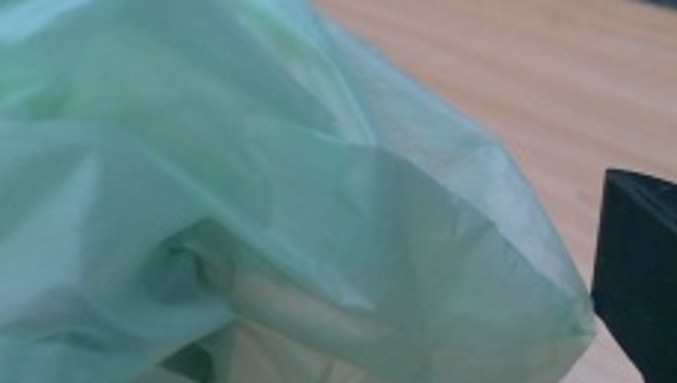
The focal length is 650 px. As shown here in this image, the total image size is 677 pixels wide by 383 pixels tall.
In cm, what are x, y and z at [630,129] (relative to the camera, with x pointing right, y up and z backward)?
(15.2, 3.2, -32.9)

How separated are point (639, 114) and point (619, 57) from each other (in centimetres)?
5.3

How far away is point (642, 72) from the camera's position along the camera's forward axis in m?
0.36

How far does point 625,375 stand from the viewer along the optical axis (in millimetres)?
236

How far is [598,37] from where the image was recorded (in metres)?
0.39

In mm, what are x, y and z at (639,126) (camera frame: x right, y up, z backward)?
(157, 34, -329)

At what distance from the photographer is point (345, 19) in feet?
1.41

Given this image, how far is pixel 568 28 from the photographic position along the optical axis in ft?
1.30

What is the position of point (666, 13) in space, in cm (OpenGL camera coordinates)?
(21.0, 11.4, -40.0)

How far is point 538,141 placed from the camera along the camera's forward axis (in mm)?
328

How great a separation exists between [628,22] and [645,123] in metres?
0.10

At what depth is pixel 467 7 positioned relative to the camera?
42.6 centimetres

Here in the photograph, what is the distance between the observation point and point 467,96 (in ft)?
1.18

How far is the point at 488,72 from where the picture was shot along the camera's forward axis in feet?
1.23
